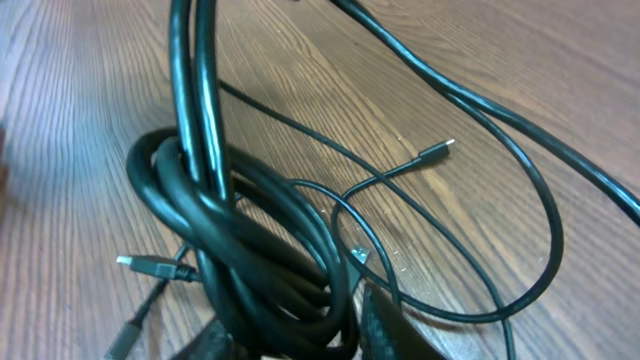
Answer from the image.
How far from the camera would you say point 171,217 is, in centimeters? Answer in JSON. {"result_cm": 6.6}
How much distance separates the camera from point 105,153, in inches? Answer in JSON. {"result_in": 12.5}
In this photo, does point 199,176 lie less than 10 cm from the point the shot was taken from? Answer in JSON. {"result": true}
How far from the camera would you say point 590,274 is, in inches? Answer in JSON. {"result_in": 7.9}
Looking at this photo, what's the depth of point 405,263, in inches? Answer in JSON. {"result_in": 8.6}
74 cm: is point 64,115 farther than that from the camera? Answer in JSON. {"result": false}
